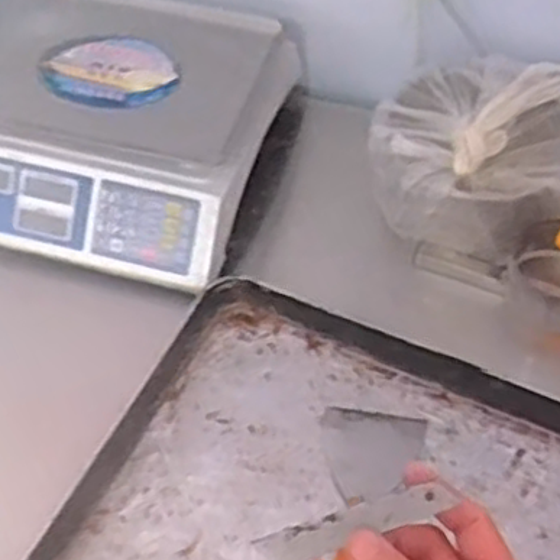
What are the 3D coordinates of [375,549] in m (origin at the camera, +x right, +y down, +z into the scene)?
(0.047, 0.134, 0.428)

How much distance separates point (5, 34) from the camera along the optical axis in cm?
105.6

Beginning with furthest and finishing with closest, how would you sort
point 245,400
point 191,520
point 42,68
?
point 42,68, point 245,400, point 191,520

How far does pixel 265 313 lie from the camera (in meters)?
0.92

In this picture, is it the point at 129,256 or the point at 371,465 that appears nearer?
the point at 371,465

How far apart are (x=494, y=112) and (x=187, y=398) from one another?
0.42 meters

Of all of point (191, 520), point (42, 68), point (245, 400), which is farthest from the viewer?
point (42, 68)

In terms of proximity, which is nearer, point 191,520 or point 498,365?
point 191,520

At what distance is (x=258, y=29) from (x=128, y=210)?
252 millimetres

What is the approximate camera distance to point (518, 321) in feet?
3.03

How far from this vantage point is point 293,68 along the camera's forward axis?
1047mm

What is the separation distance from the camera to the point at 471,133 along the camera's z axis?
89.3cm

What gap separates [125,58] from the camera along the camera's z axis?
1.01m

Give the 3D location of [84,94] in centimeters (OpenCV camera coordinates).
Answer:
(-20.3, -19.3, 99.0)

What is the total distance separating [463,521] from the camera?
45.5 centimetres

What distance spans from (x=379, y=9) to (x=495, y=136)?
1.423 ft

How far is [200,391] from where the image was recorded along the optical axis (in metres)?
0.88

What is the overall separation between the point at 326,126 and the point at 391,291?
0.23 meters

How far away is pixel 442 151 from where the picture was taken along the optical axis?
2.903ft

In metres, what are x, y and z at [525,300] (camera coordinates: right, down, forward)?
(0.258, 0.021, 0.909)

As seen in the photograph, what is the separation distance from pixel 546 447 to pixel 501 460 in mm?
47

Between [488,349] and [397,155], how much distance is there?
0.24 metres

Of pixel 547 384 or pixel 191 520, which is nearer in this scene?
pixel 191 520
